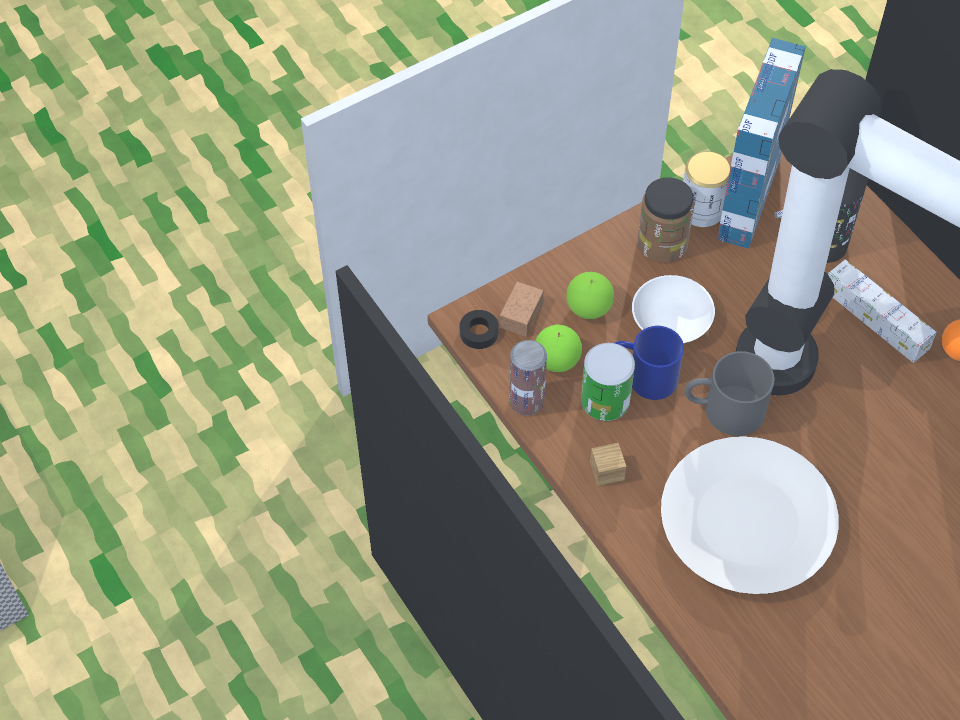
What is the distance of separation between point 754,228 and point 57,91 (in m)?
1.86

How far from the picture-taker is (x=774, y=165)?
8.912 ft

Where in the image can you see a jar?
[665,220]

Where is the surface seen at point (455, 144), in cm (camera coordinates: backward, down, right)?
(-297.2, -38.0, -4.3)

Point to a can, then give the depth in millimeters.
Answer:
(607, 381), 2449 millimeters

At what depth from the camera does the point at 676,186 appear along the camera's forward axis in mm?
2623

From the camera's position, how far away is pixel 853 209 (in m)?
2.59

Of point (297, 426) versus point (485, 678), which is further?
point (297, 426)

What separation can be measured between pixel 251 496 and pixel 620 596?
73.9 cm

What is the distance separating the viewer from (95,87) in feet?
12.64

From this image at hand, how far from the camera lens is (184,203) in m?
3.67

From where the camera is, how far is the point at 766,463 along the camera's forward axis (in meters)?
2.49

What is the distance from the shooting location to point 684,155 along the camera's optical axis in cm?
373.8

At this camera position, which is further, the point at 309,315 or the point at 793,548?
the point at 309,315

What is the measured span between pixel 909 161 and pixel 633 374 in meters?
0.56

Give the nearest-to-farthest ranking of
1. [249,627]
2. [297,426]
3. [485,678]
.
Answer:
1. [485,678]
2. [249,627]
3. [297,426]

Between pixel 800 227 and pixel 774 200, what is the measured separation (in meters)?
0.52

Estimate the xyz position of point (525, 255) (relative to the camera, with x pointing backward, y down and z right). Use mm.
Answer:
(-3392, -210, 92)

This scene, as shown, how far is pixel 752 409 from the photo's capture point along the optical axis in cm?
246.4
